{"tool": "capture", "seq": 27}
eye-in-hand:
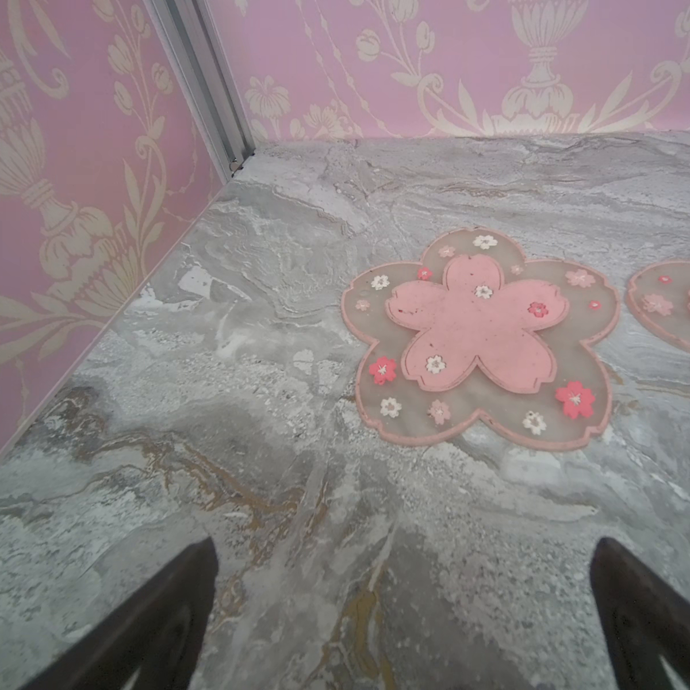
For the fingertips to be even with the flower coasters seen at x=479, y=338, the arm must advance 121 millimeters.
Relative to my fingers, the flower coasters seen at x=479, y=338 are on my right.
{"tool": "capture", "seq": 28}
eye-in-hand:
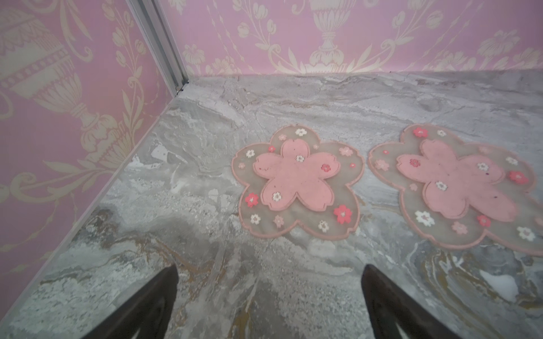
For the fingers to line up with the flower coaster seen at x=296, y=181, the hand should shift 32 millimeters right.
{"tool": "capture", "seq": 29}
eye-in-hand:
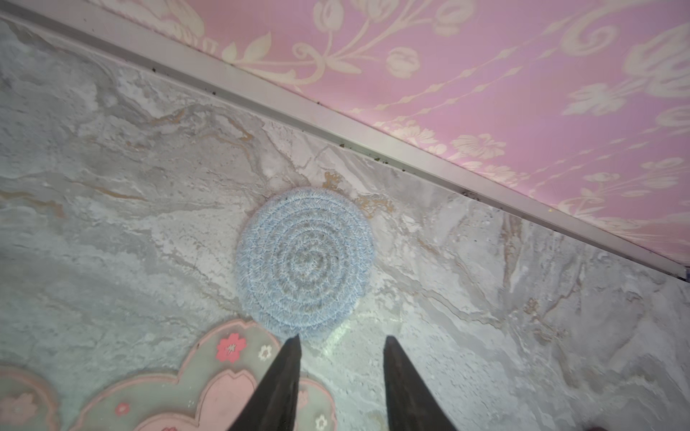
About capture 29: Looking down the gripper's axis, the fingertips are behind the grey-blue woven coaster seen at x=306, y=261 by 85 millimeters.
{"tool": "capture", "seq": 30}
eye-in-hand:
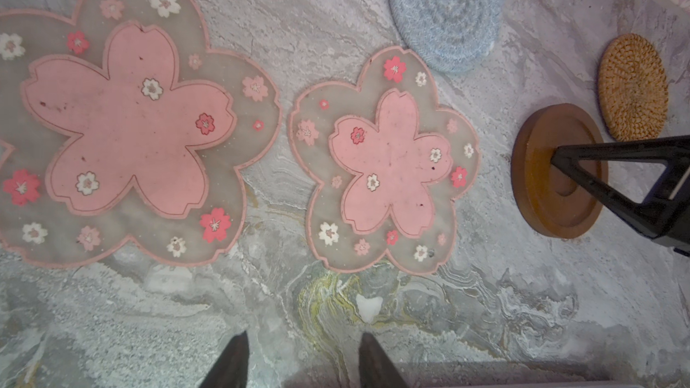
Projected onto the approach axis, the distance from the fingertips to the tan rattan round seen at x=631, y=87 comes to 226 millimeters.
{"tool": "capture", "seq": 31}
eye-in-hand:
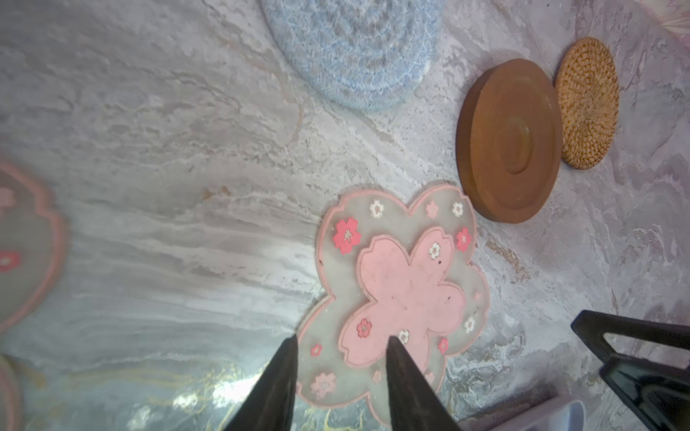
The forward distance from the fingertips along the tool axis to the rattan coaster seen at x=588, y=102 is 175 millimeters.
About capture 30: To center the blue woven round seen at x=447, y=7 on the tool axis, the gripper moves 110 millimeters right and 109 millimeters up.
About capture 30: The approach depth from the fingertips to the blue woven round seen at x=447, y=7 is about 179 millimeters.
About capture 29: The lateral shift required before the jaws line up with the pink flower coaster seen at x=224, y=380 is 77 millimeters left.
